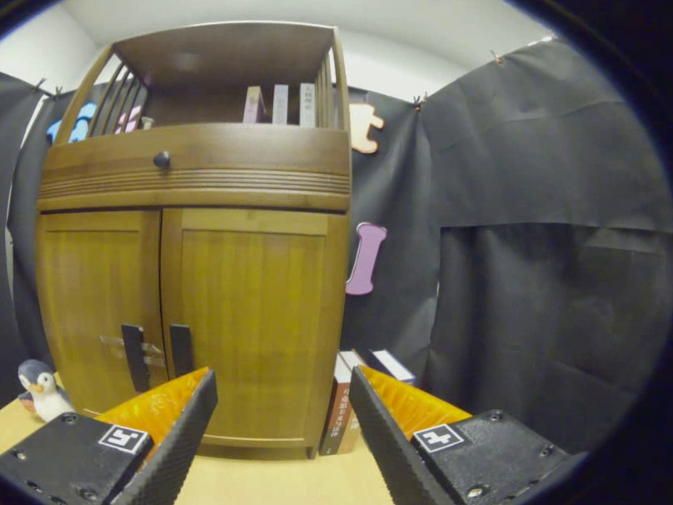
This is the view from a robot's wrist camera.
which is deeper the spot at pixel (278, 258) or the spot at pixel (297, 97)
The spot at pixel (297, 97).

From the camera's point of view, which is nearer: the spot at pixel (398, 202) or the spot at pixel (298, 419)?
The spot at pixel (298, 419).

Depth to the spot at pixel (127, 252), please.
About 11.9 in.

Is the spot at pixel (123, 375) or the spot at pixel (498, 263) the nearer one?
The spot at pixel (123, 375).

